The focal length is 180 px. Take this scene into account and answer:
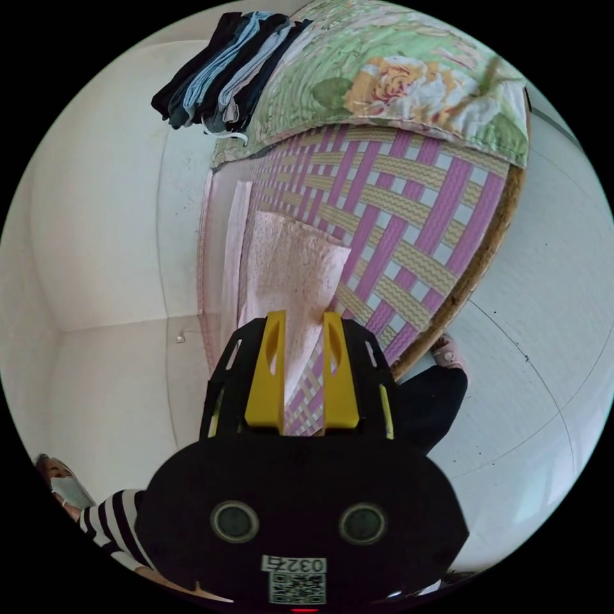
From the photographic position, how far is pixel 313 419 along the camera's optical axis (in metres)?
0.25

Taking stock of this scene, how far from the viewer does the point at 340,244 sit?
0.17 m

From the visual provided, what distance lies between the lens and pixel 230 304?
0.60 meters

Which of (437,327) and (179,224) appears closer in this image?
(437,327)

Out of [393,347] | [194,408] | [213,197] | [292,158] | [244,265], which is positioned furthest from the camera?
[194,408]

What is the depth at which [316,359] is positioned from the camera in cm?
22.2

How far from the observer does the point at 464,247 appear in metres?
0.08

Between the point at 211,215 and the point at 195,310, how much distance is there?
1473 millimetres

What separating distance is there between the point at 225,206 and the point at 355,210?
0.81 m

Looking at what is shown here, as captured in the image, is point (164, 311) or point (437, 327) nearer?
point (437, 327)

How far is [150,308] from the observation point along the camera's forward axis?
5.935 ft

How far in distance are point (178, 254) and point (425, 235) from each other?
85.27 inches

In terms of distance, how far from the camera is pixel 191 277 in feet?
6.04

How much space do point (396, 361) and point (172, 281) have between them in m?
2.34

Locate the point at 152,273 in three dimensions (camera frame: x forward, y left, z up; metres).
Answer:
(1.541, 1.724, 0.469)

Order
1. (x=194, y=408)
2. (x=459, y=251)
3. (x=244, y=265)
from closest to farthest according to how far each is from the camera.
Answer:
(x=459, y=251) < (x=244, y=265) < (x=194, y=408)

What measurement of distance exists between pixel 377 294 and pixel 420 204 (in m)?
0.08

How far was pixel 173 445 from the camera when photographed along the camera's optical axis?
1.21 m

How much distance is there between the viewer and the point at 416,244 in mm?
110

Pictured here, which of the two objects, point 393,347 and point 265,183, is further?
point 265,183

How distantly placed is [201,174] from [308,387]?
75.37 inches

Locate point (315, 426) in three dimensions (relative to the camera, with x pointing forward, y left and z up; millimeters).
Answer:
(245, -12, -167)

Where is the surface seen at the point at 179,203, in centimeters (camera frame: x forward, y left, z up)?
(125.0, 120.2, 104.7)
